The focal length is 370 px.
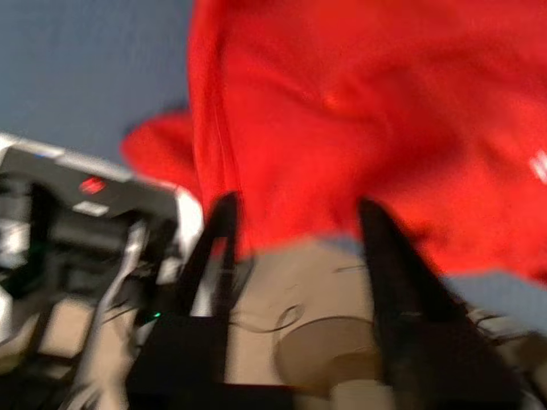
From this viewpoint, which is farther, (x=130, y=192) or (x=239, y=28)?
(x=130, y=192)

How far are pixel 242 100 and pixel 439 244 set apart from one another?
0.125 m

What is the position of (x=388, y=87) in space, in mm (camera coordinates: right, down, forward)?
(49, -50, 156)

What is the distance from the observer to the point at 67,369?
643 millimetres

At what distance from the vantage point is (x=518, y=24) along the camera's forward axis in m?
0.136

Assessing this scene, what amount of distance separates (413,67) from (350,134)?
0.123 ft

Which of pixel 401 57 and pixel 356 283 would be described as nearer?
pixel 401 57

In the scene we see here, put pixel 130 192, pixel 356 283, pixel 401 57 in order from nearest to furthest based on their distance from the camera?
pixel 401 57 < pixel 130 192 < pixel 356 283

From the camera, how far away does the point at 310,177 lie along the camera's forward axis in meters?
0.180

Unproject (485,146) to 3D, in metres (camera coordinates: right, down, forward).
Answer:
(0.092, -0.025, 0.160)

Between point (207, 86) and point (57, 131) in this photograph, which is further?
point (57, 131)

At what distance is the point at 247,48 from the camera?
0.152 meters

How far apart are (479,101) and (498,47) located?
21 mm

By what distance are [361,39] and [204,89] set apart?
0.066m

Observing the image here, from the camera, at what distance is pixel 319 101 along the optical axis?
16.2 centimetres

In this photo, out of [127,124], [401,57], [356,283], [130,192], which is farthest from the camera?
[356,283]

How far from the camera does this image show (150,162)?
19.8 centimetres

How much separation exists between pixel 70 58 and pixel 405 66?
15.4cm

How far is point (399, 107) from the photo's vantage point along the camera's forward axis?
0.161 metres

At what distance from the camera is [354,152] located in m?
0.173

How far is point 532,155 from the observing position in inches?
6.47

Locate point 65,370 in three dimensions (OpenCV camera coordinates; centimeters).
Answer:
(-37.3, 29.7, 63.9)

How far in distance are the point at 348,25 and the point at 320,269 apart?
0.868 meters
